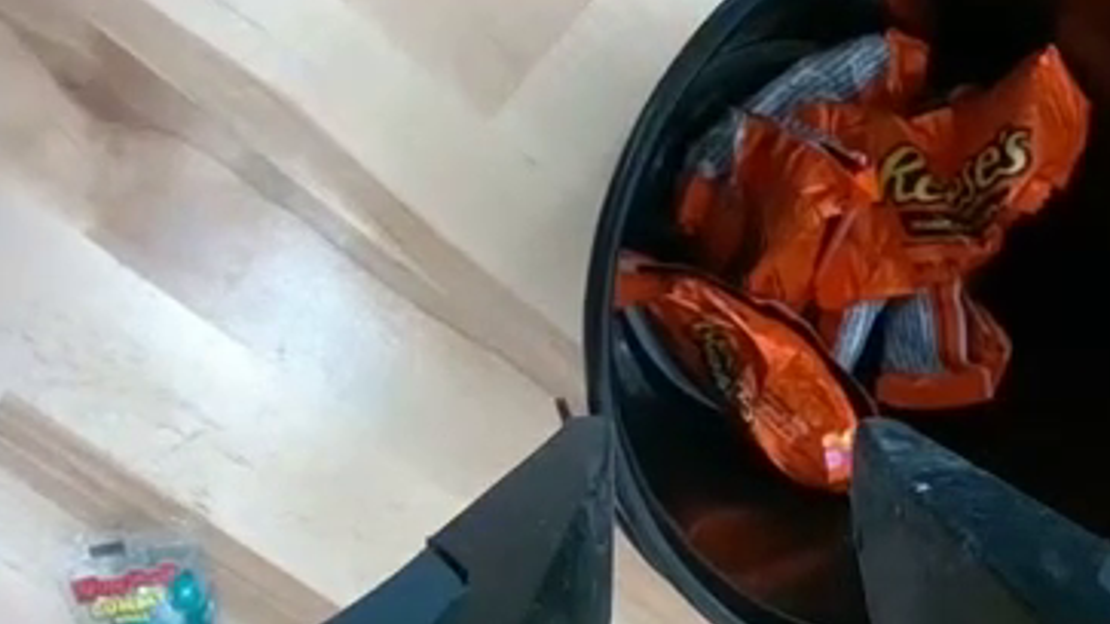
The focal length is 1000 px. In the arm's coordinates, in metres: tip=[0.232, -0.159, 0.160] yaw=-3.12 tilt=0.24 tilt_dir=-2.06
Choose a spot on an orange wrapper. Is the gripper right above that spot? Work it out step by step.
Orange wrapper: pixel (741, 344)
Spot straight below the gripper: (643, 303)
Offset right in the image ≈ 0.024 m
Offset up in the image ≈ -0.011 m
Image right, in the arm's axes = (cos(yaw), sin(yaw)) = (cos(-3.12), sin(-3.12)) = (-1.000, -0.022)
Image up, in the arm's axes = (-sin(yaw), cos(yaw)) = (0.022, -1.000)
Move = offset right × image right + offset up × image up = 0.024 × (-1.000, -0.022) + (-0.011) × (0.022, -1.000) = (-0.024, 0.010) m
New position = tip + move = (0.232, -0.159) + (-0.024, 0.010) = (0.208, -0.149) m
Distance to move = √((-0.024)² + 0.010²) = 0.026 m
Lined up (within 0.02 m)? 0.026 ≥ 0.02, so no
